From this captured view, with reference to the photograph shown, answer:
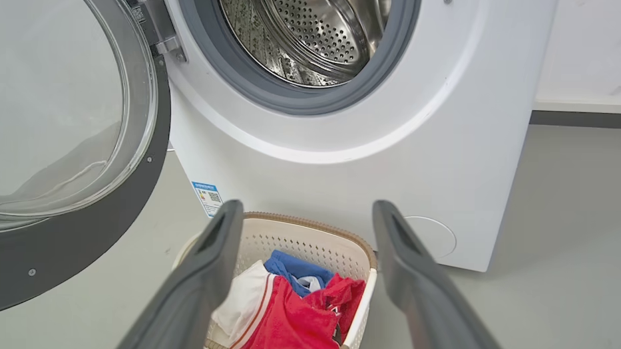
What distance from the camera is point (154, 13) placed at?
0.496 metres

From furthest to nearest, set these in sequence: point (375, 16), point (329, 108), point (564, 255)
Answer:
1. point (375, 16)
2. point (564, 255)
3. point (329, 108)

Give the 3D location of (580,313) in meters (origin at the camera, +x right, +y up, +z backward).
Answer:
(0.438, -0.226, -0.517)

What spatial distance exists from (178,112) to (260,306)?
377 millimetres

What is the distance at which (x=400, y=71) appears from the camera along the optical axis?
0.434m

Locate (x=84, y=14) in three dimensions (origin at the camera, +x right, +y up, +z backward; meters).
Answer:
(-0.294, 0.209, -0.420)

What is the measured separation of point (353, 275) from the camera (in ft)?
1.848

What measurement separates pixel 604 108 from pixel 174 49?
3.427 feet

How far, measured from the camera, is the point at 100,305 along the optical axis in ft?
2.227

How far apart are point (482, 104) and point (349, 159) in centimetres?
20.2

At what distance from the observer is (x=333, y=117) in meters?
0.513

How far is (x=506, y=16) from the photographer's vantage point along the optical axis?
340 mm

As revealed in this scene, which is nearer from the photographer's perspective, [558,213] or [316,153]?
[316,153]

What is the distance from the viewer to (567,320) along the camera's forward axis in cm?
51.2

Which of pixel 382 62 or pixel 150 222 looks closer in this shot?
pixel 382 62

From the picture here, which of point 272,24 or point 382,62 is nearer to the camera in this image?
point 382,62

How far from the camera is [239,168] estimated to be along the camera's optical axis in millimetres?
639

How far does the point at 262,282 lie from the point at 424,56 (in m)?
0.410

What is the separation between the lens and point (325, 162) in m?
0.547

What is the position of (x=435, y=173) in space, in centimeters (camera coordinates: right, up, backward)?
(18.1, 0.1, -48.2)

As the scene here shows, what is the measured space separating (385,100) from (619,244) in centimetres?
55.2

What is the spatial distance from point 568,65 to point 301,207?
2.578ft

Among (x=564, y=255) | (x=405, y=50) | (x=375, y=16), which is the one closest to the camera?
(x=405, y=50)
